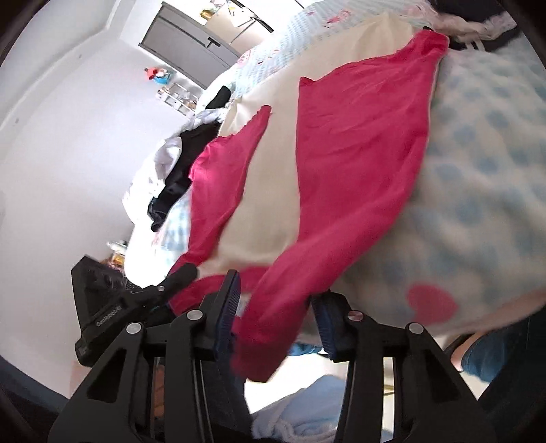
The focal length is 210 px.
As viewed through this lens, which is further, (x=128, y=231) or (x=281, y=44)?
(x=128, y=231)

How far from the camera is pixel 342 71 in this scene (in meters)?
0.239

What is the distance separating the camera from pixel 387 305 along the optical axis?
111mm

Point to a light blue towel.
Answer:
(307, 409)

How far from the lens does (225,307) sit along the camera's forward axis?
87mm

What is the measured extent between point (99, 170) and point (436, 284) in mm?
2826

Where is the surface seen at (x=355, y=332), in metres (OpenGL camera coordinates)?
(0.031, -0.042, -0.068)

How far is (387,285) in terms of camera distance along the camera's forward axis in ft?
0.383

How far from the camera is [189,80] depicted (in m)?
2.520

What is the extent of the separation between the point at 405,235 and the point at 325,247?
5.9cm

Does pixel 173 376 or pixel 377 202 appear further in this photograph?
pixel 377 202

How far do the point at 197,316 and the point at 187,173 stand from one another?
0.517 metres

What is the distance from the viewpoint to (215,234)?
27.6 centimetres

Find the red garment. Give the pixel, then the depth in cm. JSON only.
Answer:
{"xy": [358, 136], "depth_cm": 17.3}

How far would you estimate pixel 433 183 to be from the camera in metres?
0.116

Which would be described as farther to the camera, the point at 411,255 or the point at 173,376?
the point at 411,255

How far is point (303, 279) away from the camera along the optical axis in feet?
0.359

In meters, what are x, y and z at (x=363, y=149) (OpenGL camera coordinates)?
(0.079, 0.064, -0.165)

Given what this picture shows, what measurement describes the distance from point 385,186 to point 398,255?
50 millimetres
